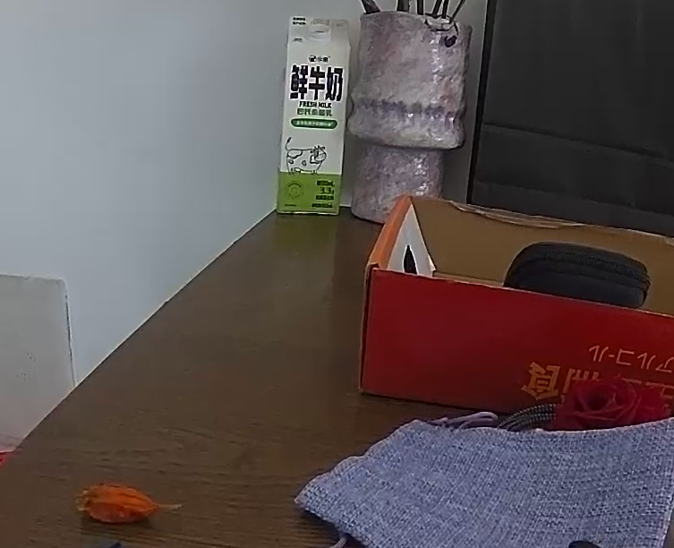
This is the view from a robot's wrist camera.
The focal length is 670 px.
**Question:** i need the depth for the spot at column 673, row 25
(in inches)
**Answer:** Looks like 25.2 inches.

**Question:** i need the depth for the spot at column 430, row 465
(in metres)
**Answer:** It's roughly 0.279 metres from the lens.

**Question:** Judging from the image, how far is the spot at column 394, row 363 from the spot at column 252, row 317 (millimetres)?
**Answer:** Close to 144 millimetres.

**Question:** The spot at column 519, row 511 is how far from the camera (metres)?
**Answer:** It's roughly 0.244 metres from the lens.

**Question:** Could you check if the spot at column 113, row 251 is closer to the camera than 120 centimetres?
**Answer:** yes

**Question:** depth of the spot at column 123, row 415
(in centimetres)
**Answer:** About 32.5 centimetres.

